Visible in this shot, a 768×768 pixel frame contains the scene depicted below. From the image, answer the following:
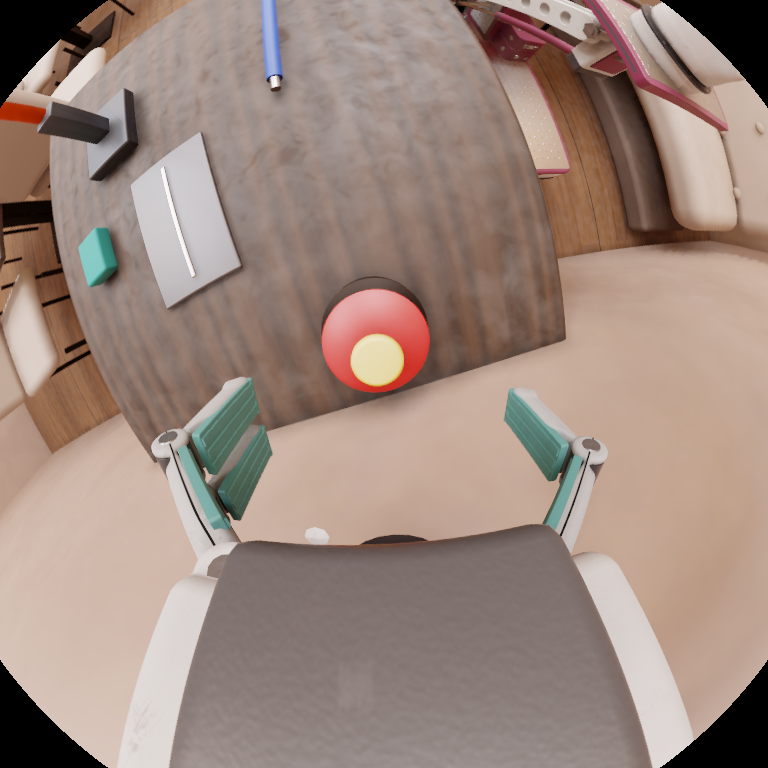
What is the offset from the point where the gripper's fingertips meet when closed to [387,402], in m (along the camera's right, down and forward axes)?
(0.004, 0.011, 0.246)

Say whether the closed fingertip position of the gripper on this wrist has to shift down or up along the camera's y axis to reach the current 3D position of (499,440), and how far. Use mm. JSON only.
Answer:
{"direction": "down", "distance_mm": 39}

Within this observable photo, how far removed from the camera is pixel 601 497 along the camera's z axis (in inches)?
5.99

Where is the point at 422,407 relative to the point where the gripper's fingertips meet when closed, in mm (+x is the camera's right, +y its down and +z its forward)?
(46, 15, 209)

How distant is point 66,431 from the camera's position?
1281 mm

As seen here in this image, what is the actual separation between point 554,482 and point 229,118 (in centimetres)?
53.6

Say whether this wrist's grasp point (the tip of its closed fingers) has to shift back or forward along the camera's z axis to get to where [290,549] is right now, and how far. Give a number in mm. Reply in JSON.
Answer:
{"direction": "back", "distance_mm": 112}

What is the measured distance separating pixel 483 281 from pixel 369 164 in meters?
0.204

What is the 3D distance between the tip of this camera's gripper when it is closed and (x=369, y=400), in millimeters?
265

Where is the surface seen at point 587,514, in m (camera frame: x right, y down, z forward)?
(0.140, 0.090, 0.147)

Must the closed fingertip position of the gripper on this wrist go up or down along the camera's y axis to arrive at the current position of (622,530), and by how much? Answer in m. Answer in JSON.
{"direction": "down", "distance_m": 0.083}

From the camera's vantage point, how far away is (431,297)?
340 mm

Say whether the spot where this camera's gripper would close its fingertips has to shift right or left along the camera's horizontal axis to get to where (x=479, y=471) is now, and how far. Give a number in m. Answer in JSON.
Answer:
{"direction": "right", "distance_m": 0.080}

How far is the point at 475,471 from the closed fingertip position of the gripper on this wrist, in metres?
0.135

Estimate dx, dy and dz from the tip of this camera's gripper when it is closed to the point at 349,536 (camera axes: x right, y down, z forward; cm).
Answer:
(-2.8, 10.8, 7.1)

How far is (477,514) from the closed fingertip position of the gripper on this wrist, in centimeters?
12.0

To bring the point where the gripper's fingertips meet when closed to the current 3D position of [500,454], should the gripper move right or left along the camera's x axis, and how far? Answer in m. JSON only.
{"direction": "right", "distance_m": 0.102}

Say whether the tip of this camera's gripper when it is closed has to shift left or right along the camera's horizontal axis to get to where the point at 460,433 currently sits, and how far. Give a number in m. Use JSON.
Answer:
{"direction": "right", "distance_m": 0.076}

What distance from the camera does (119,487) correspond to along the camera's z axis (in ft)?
1.258

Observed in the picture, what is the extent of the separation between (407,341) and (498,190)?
0.775 ft
